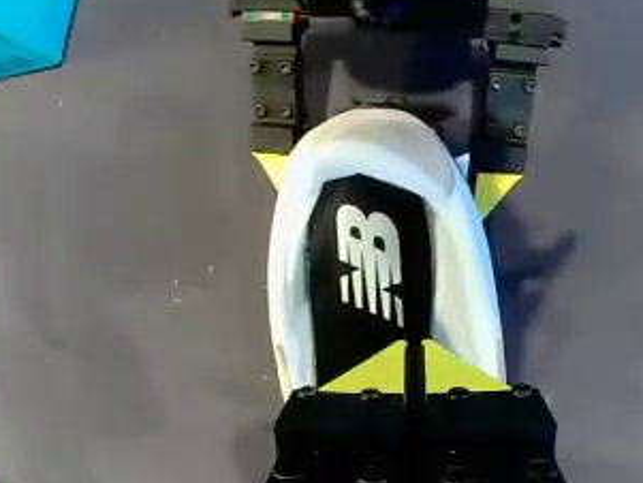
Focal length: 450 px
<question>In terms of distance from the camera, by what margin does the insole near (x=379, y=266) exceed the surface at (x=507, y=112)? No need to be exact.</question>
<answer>4 cm</answer>
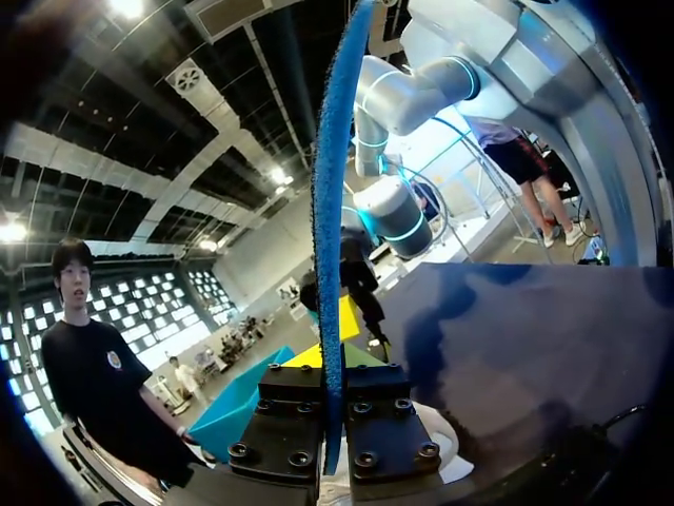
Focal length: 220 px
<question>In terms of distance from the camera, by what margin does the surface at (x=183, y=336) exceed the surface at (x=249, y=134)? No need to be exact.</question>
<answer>132 cm</answer>
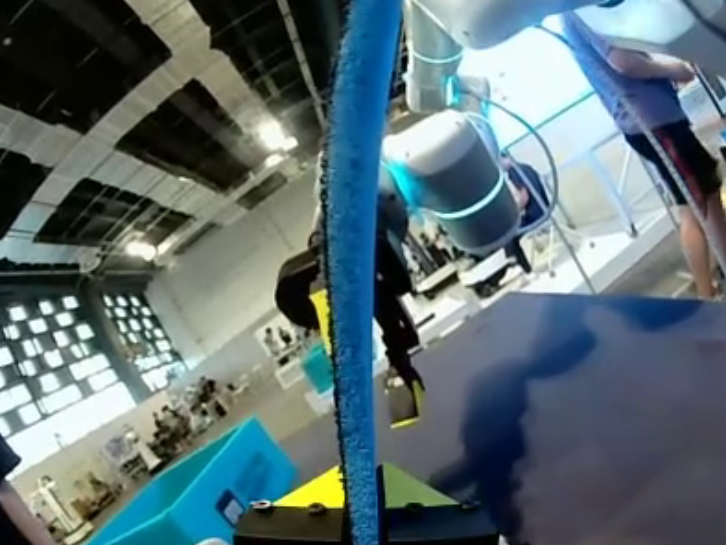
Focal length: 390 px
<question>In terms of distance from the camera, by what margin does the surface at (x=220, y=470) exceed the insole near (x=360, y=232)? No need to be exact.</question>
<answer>43 cm</answer>
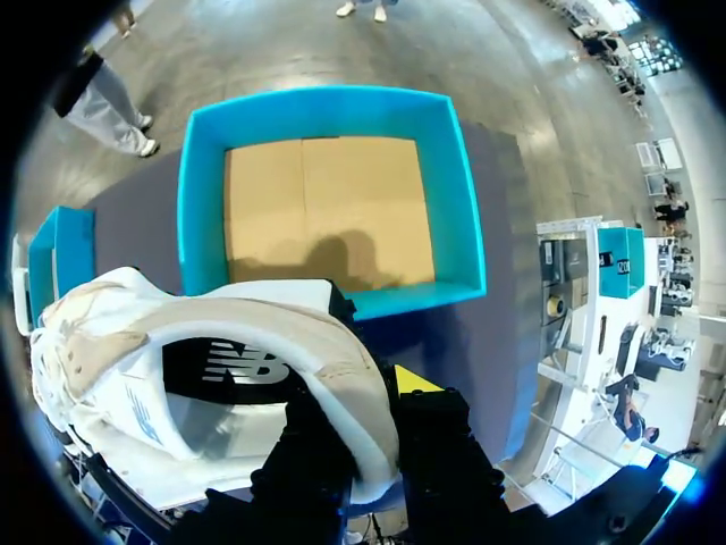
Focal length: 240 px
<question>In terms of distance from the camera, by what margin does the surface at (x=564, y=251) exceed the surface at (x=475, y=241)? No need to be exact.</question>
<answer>61 cm</answer>
